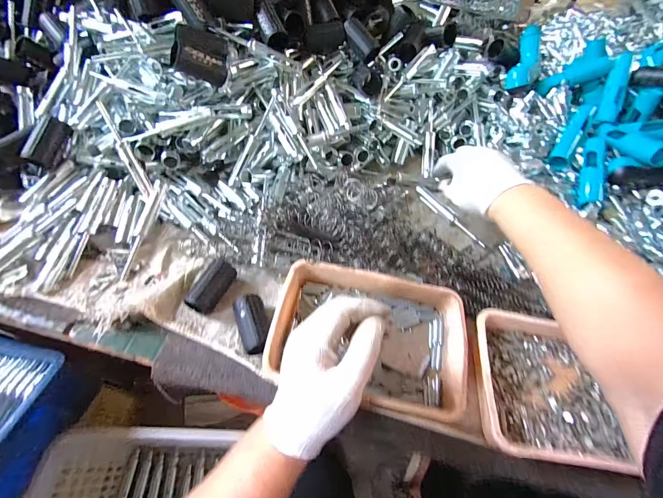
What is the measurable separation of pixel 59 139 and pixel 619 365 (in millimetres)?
641

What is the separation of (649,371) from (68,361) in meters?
0.726

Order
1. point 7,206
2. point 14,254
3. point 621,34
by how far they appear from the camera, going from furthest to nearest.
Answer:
1. point 621,34
2. point 7,206
3. point 14,254

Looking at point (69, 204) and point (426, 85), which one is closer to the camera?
point (69, 204)

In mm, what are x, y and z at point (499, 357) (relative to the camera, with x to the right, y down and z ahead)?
(194, 124, 374)

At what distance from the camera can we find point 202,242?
1.423ft

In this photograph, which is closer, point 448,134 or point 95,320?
point 95,320

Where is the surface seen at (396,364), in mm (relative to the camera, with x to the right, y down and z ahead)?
(73, 129, 363)

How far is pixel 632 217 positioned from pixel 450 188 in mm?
296

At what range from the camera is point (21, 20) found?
1.705ft

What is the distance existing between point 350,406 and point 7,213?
1.774ft

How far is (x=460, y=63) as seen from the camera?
1.919 feet

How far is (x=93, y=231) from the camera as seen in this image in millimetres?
424

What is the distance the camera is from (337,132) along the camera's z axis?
462 millimetres

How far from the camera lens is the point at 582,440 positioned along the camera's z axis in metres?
0.325

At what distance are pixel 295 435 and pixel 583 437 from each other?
0.297 metres

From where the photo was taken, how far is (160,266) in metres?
0.421

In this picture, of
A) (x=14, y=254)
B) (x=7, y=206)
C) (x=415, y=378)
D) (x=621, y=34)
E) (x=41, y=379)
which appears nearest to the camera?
(x=415, y=378)

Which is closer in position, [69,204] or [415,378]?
[415,378]

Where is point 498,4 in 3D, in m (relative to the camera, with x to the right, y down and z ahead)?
(0.504, -0.738, 0.980)

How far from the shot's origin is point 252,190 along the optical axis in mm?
479

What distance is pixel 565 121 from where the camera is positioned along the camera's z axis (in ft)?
1.825

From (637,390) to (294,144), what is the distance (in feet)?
1.355
